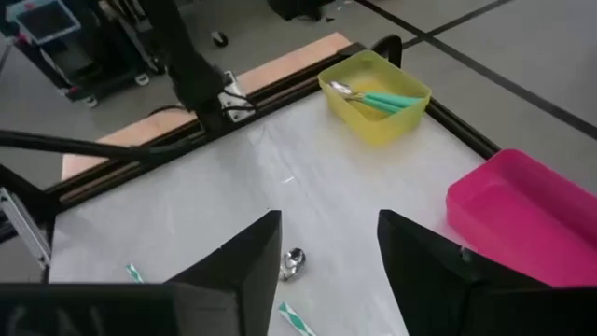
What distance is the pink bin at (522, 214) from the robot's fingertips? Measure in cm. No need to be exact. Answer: 43
